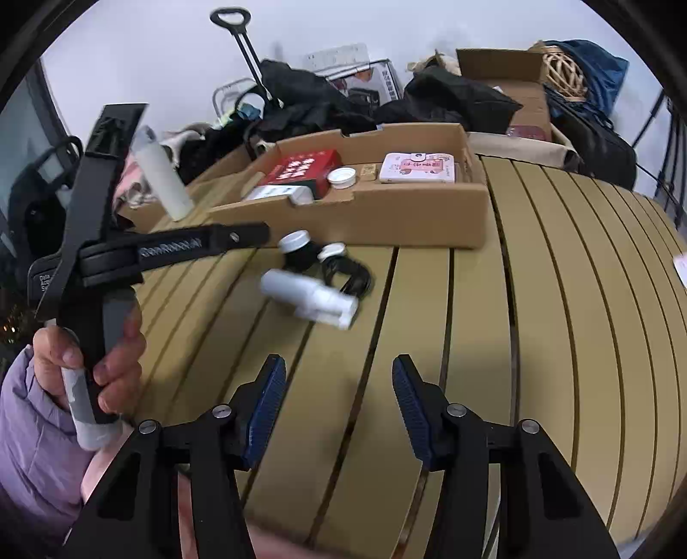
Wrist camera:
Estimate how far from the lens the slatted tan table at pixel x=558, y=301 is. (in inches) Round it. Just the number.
7
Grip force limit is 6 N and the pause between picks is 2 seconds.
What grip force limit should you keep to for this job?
I should keep the grip force to no more than 6 N.
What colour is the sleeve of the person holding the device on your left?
The sleeve is light purple.
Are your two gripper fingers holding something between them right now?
No, they're empty.
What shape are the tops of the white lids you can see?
Round
